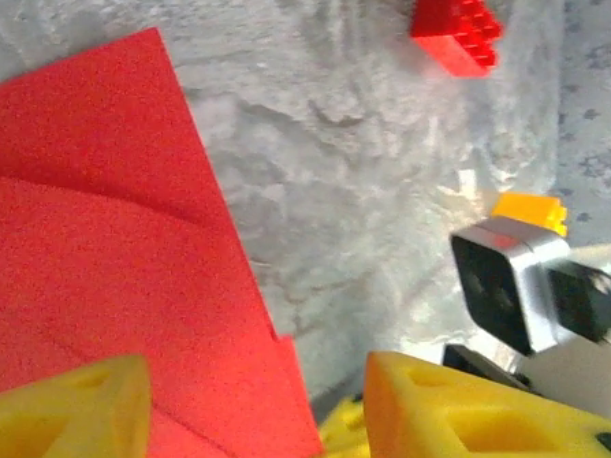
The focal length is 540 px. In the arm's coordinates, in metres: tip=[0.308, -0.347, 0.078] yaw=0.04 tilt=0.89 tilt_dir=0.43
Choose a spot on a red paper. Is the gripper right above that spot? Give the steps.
Red paper: pixel (8, 234)
Spot straight below the gripper: (64, 297)
Offset right in the image ≈ -0.013 m
Offset up in the image ≈ 0.020 m
Image right, in the arm's axes = (cos(yaw), sin(yaw)) = (cos(0.04), sin(0.04)) = (0.999, 0.040)
Image up, in the arm's axes = (-sin(yaw), cos(yaw)) = (-0.040, 0.999)
Move = offset right · image right + offset up · image up = -0.013 · (0.999, 0.040) + 0.020 · (-0.040, 0.999) = (-0.014, 0.019) m
Target = tip + move = (0.308, -0.347) + (-0.014, 0.019) = (0.294, -0.328) m
Length of the move = √((-0.014)² + 0.019²) = 0.024 m
Lined up (within 0.02 m)? 0.024 ≥ 0.02, so no
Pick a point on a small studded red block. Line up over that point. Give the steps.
Small studded red block: pixel (455, 25)
Spot straight below the gripper: (64, 297)
Offset right in the image ≈ 0.197 m
Offset up in the image ≈ 0.085 m
Image right, in the arm's axes = (cos(yaw), sin(yaw)) = (cos(0.04), sin(0.04)) = (0.999, 0.040)
Image up, in the arm's axes = (-sin(yaw), cos(yaw)) = (-0.040, 0.999)
Move = offset right · image right + offset up · image up = 0.197 · (0.999, 0.040) + 0.085 · (-0.040, 0.999) = (0.193, 0.093) m
Target = tip + move = (0.308, -0.347) + (0.193, 0.093) = (0.501, -0.254) m
Length of the move = √(0.193² + 0.093²) = 0.214 m
Already lined up (within 0.02 m)? 0.214 ≥ 0.02, so no
